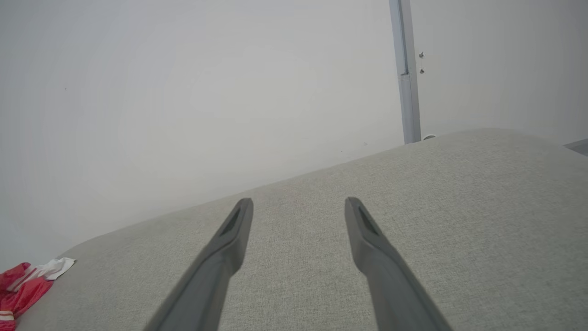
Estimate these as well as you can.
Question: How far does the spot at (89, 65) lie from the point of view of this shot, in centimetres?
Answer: Estimated at 51.2 centimetres.

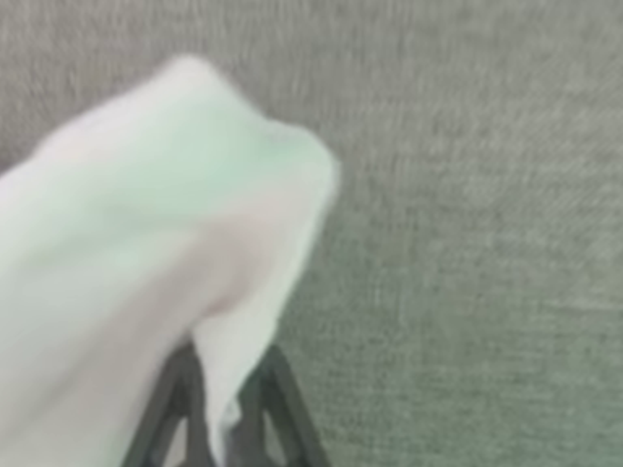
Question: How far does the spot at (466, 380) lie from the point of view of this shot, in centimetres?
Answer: Estimated at 12.7 centimetres.

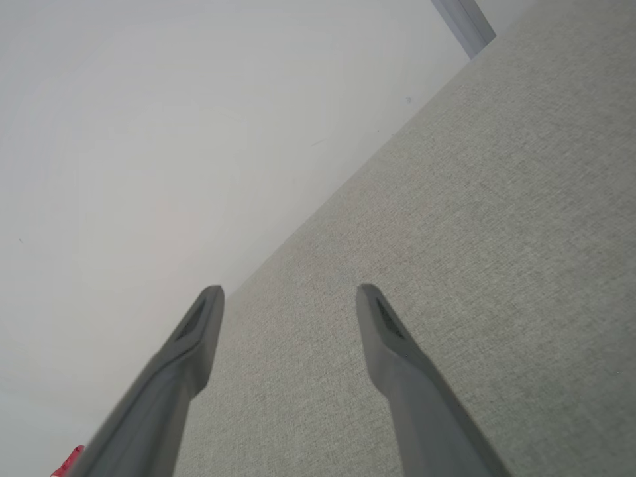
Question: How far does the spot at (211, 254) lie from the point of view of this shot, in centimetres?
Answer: Estimated at 64.5 centimetres.

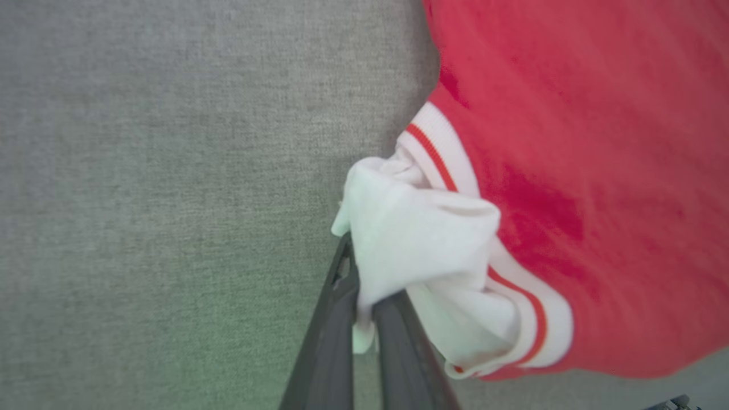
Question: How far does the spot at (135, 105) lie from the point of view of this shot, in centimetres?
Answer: Estimated at 9.6 centimetres.

